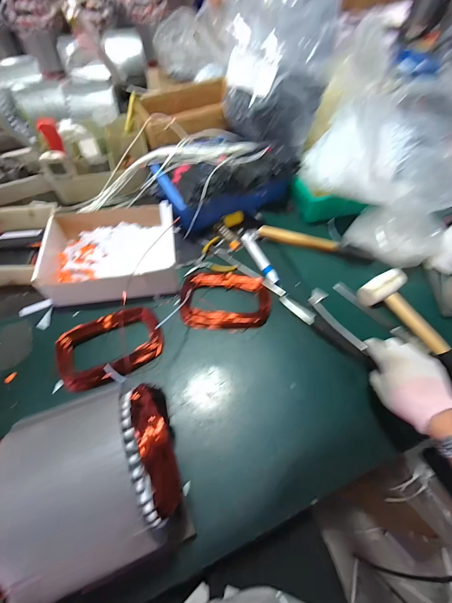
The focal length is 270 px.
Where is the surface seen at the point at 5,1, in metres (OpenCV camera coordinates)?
(-0.775, -1.053, 0.940)

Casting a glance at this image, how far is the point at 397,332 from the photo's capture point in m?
0.501

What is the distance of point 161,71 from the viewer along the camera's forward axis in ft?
3.502

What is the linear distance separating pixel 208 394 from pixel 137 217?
1.342 feet

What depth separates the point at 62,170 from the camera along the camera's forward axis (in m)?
0.597

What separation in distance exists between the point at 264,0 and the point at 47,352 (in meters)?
1.198

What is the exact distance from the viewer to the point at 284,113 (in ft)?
1.915

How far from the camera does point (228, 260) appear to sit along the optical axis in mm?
591

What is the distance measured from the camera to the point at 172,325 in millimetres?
503

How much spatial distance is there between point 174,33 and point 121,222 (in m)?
0.895

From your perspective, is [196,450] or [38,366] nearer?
[196,450]

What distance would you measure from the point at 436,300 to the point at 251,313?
407 mm

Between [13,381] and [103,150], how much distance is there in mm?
544

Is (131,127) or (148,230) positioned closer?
(148,230)

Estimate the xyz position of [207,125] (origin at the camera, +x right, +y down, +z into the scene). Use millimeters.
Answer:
(-46, -444, 678)

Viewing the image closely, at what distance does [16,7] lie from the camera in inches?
37.13

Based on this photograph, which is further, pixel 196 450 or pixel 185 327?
pixel 185 327

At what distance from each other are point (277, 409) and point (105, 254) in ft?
1.442

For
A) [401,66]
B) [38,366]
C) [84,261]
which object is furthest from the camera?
[401,66]

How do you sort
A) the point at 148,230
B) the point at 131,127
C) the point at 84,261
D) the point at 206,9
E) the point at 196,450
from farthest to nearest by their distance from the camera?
the point at 206,9 > the point at 131,127 > the point at 148,230 > the point at 84,261 > the point at 196,450

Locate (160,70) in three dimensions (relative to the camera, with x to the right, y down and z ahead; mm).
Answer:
(-262, -920, 1067)

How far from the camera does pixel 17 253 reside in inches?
24.59

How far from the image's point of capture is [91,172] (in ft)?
2.106
